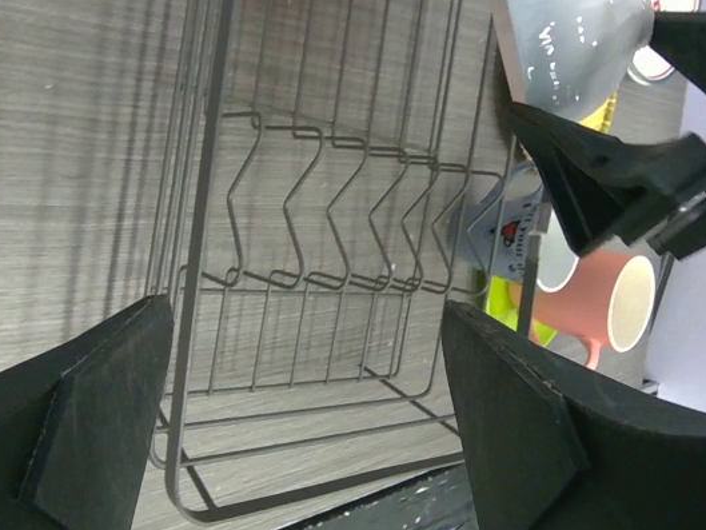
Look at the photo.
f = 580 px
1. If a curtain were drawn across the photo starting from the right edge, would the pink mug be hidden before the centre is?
yes
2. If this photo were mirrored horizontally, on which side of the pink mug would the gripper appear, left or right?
right
